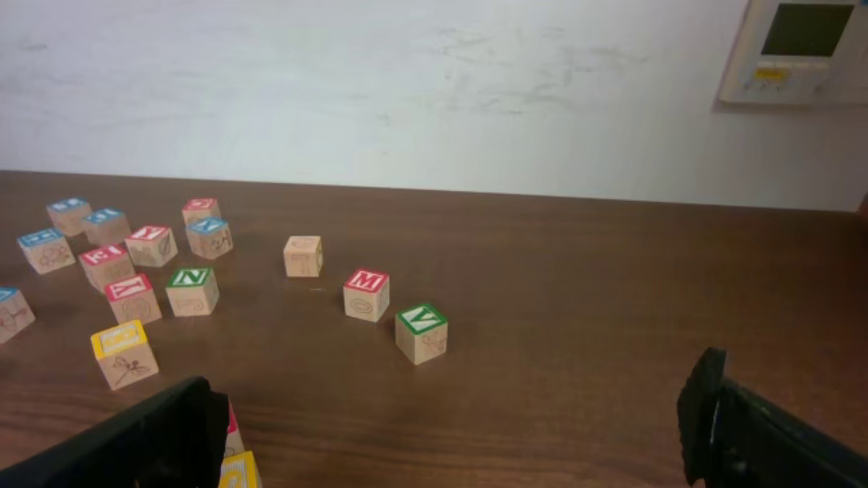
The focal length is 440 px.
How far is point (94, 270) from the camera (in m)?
0.388
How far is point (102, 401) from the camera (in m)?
0.297
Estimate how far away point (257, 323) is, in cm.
37.2
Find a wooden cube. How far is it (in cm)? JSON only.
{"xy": [122, 347], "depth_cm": 30.0}
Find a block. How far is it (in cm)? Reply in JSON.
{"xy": [366, 286], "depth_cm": 37.3}
